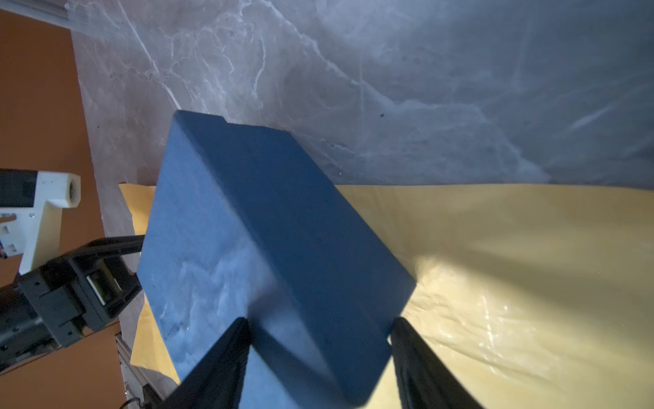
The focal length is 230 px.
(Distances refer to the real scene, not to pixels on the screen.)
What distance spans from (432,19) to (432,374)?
132 millimetres

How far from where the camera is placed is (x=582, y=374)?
92 mm

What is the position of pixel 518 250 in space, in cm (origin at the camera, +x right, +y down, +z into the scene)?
(8.5, 2.1, 9.8)

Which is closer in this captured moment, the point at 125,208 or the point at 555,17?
the point at 555,17

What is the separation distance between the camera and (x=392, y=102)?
12.1cm

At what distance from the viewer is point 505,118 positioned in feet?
0.313

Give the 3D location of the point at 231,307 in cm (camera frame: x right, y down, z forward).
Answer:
(-3.7, 4.3, 9.6)

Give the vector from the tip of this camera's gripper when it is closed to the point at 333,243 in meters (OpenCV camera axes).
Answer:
(0.007, -0.031, 0.013)

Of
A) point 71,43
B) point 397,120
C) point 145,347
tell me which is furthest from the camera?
point 71,43

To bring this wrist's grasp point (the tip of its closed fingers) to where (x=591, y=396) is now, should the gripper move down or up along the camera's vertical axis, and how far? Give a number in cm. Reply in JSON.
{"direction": "down", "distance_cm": 2.3}

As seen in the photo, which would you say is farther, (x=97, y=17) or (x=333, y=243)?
(x=97, y=17)

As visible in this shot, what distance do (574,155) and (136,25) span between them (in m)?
0.429

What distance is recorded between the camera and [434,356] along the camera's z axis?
0.231ft

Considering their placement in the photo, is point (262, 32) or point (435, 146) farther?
point (262, 32)

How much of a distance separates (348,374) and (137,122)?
0.403 m

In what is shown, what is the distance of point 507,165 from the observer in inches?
3.82

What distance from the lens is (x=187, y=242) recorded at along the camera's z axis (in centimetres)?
11.5

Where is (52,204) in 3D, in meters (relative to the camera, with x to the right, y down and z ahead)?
(-0.245, 0.006, 0.209)

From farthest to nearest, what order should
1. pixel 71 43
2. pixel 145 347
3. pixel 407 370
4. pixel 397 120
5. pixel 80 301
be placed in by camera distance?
pixel 71 43 → pixel 145 347 → pixel 80 301 → pixel 397 120 → pixel 407 370

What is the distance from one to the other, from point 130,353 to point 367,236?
694 millimetres

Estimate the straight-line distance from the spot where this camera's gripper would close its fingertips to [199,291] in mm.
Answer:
60

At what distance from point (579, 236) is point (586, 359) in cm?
4.7

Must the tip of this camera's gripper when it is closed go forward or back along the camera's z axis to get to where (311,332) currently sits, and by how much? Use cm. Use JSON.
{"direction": "back", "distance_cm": 2.2}

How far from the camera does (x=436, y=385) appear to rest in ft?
0.201

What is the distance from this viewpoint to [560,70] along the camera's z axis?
85 mm

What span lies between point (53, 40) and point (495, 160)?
2.668 ft

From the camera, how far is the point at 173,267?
128 millimetres
